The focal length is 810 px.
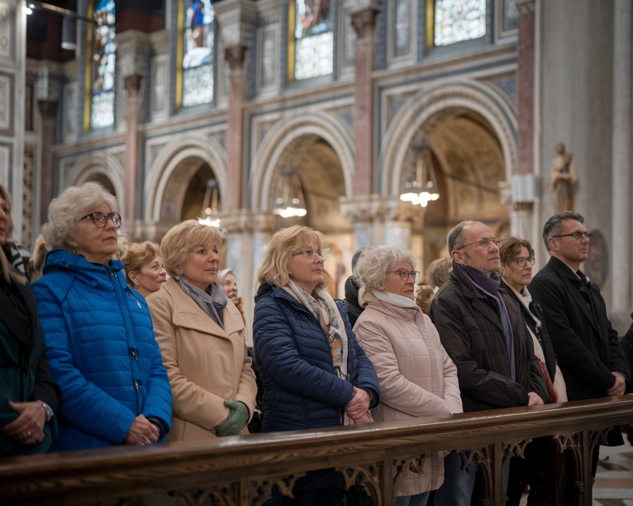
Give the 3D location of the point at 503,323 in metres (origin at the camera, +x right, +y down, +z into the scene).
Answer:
(0.87, 0.33, 3.80)

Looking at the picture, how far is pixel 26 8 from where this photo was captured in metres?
9.88

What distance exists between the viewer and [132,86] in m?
18.2

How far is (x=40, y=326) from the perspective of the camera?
2600mm

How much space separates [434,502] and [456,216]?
13790 millimetres

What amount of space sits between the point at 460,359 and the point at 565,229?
1.40 m

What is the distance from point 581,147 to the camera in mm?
10016

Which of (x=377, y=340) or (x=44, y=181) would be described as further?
(x=44, y=181)

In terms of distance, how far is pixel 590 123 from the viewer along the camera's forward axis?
9891 mm

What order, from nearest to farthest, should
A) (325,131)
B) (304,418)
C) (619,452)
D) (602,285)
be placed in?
(304,418) → (619,452) → (602,285) → (325,131)

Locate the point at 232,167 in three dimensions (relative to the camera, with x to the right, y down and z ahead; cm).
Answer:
(-165, -167, 1590)

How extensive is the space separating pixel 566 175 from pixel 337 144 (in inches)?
203

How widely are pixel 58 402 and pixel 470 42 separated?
11136mm

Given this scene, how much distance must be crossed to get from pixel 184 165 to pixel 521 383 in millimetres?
14462

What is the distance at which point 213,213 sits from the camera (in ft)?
59.1

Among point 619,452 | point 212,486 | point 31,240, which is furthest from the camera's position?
point 31,240

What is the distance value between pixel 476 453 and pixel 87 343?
4.95 ft

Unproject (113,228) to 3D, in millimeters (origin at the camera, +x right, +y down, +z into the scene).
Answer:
(-731, -86, 2928)

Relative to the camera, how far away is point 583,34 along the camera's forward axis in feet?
33.0

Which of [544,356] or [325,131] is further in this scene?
[325,131]

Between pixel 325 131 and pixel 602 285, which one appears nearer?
pixel 602 285

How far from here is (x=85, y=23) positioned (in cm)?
1970

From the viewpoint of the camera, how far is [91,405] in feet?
8.71
